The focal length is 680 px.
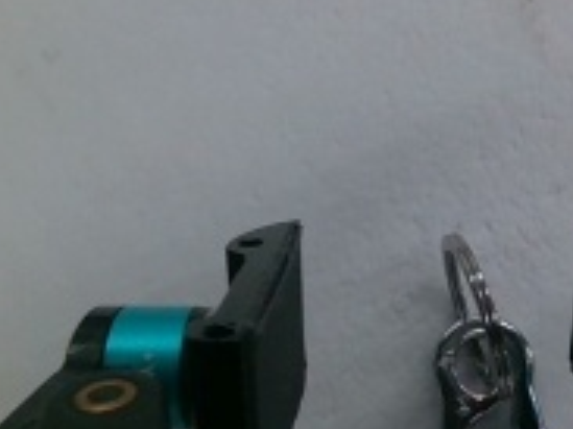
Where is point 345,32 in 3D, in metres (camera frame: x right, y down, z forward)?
(0.014, -0.042, 0.157)

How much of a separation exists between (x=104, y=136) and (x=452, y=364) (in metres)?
0.091

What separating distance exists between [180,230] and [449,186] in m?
0.058

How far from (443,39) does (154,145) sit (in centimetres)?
6.9

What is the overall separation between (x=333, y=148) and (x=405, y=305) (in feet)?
0.124

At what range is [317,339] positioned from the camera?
137mm

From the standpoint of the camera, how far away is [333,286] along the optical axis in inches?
5.51

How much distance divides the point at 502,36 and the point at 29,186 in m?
0.110

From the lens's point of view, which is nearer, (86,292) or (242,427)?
(242,427)

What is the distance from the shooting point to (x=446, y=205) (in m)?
0.141

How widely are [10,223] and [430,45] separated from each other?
10.0cm

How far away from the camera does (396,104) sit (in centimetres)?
15.0

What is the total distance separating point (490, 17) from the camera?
0.153 m

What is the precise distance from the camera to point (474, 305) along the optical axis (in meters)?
0.133

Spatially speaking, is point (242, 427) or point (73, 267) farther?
point (73, 267)

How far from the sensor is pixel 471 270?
0.445ft

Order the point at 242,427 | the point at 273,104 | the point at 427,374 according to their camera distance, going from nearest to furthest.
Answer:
the point at 242,427
the point at 427,374
the point at 273,104

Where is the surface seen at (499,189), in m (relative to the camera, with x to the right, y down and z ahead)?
(0.045, -0.005, 0.140)

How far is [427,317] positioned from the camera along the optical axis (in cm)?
13.5

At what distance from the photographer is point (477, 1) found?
15.5 centimetres

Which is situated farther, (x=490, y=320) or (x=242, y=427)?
(x=490, y=320)

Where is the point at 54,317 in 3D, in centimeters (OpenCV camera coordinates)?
(-4.7, 2.2, 14.7)

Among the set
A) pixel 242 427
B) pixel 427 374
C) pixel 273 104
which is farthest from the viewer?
pixel 273 104
